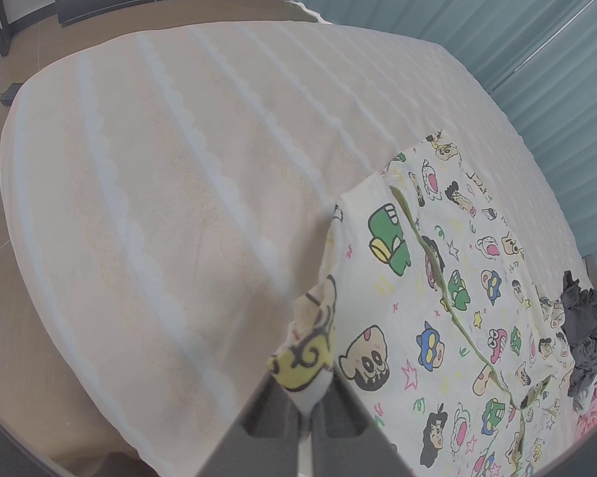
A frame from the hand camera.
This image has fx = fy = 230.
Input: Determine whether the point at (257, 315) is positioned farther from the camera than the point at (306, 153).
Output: No.
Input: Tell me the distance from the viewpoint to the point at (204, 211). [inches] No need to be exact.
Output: 6 inches.
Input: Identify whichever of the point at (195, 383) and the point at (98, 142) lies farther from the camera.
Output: The point at (98, 142).
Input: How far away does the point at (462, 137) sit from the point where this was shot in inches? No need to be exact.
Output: 15 inches.
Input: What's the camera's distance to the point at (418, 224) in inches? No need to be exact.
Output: 9 inches.
